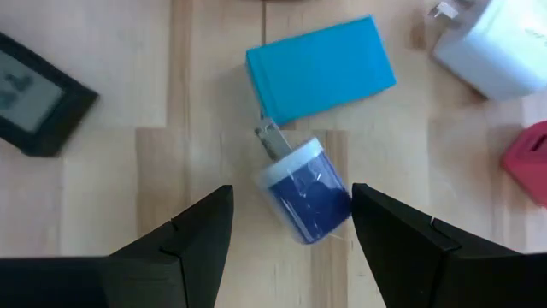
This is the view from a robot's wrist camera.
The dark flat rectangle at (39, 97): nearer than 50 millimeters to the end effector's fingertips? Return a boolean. false
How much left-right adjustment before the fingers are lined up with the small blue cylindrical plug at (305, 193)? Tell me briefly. It comes to 3 millimeters right.
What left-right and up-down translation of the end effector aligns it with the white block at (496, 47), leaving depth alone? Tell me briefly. Correction is 94 millimeters right and 56 millimeters up.
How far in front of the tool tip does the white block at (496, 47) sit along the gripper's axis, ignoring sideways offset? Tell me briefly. 44 millimeters along the approach axis.
